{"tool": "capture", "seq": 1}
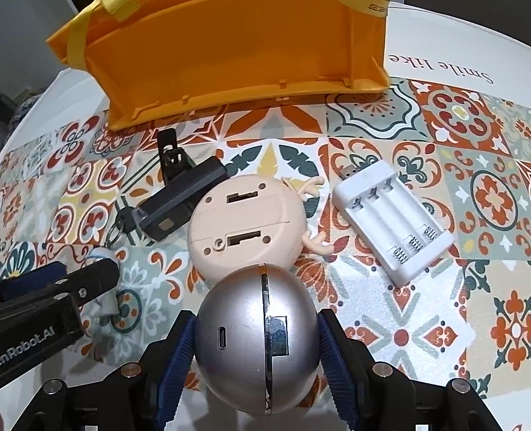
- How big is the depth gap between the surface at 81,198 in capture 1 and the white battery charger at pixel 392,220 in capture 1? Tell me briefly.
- Something like 7.7 centimetres.
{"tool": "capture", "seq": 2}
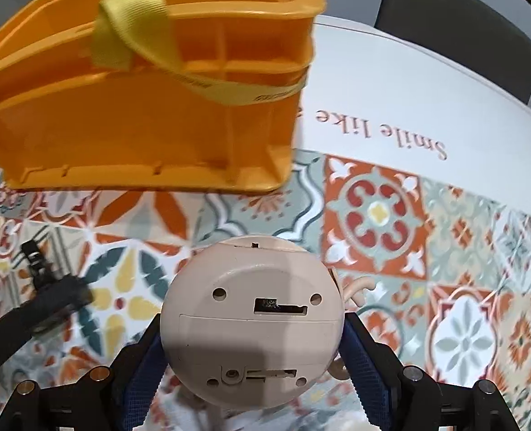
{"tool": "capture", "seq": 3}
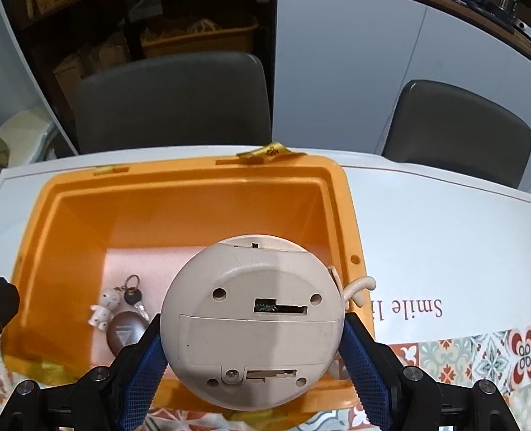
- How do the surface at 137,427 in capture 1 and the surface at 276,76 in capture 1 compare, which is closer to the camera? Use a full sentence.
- The surface at 137,427 in capture 1 is closer to the camera.
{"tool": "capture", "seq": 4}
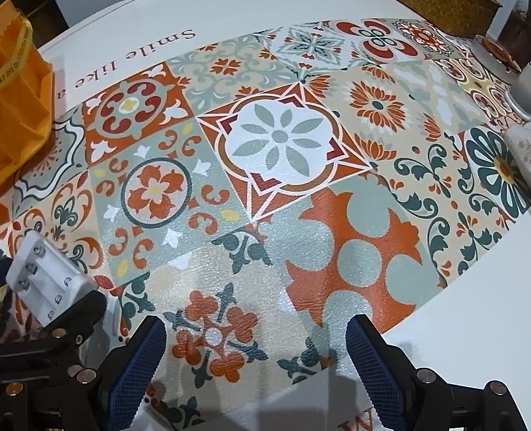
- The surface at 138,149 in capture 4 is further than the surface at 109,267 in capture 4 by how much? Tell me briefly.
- Just about 3.6 centimetres.
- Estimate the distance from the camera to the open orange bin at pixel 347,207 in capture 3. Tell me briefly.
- Maybe 21.0 centimetres.
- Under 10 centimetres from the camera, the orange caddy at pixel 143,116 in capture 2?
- No
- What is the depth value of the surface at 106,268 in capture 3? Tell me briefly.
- Looks like 31.6 centimetres.
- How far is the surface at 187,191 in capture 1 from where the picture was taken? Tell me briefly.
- Close to 17.9 centimetres.
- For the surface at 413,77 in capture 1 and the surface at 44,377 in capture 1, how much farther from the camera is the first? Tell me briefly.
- My estimate is 9.5 centimetres.
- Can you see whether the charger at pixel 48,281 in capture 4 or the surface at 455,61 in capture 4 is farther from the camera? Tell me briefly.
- the surface at 455,61 in capture 4
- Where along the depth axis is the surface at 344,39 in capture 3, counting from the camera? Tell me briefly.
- Close to 62.1 centimetres.
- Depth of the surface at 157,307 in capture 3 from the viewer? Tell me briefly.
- 29.3 centimetres or so.
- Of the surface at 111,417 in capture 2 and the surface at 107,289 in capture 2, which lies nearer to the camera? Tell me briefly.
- The surface at 111,417 in capture 2 is the nearer one.
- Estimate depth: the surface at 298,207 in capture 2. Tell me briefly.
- The surface at 298,207 in capture 2 sits about 21.3 centimetres away.
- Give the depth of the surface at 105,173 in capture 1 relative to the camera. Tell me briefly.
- Roughly 24.9 centimetres from the viewpoint.
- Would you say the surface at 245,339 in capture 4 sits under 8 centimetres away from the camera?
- No
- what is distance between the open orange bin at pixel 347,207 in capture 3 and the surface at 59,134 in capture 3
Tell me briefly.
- Somewhere around 132.3 centimetres.
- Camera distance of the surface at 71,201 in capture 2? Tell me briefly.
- 20.8 centimetres or so.
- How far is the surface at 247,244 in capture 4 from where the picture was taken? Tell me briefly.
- That's 16.0 centimetres.
